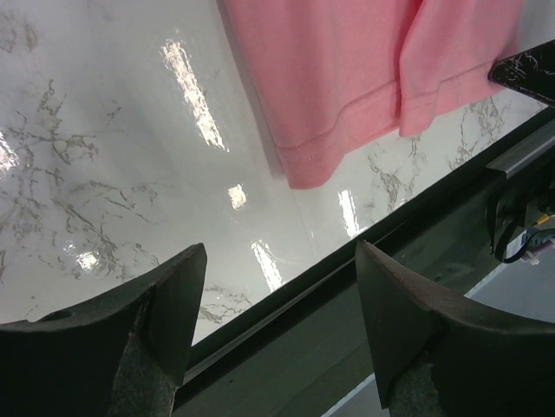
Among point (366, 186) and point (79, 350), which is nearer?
point (79, 350)

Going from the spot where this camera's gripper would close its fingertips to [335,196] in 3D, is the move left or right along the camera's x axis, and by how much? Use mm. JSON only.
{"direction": "right", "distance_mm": 34}

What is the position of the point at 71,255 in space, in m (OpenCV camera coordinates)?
(-0.092, 0.020, 0.146)

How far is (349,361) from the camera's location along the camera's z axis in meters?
0.281

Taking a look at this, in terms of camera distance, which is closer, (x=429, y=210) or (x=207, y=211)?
(x=207, y=211)

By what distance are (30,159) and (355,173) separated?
0.542 feet

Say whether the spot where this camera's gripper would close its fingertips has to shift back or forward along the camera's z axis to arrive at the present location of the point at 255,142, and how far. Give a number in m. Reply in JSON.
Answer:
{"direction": "forward", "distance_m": 0.022}

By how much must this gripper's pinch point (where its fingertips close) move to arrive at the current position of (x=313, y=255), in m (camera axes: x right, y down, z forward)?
(0.022, 0.011, 0.072)

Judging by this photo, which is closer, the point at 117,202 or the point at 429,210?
the point at 117,202

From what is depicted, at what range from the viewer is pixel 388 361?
0.343ft

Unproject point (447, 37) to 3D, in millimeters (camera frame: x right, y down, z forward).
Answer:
(93, -98, 191)

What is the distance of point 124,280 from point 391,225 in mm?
187

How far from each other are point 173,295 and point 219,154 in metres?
0.078

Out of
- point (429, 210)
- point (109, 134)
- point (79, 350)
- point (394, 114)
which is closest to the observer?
point (79, 350)

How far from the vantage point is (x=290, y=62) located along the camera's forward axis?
15.2 centimetres

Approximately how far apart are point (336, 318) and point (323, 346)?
0.96 inches

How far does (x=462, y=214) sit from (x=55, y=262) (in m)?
0.292

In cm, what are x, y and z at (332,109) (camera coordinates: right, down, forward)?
(2.4, -4.8, 16.3)

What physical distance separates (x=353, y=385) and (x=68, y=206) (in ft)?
0.884

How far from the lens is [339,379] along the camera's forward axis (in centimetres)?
28.3

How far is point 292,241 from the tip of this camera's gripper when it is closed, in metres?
0.058

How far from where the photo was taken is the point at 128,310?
0.079 m

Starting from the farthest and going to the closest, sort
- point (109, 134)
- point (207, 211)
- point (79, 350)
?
point (207, 211)
point (109, 134)
point (79, 350)

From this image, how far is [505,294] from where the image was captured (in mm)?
401

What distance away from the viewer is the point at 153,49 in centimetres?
13.4

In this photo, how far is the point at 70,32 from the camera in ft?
0.390

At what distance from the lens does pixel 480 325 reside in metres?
0.064
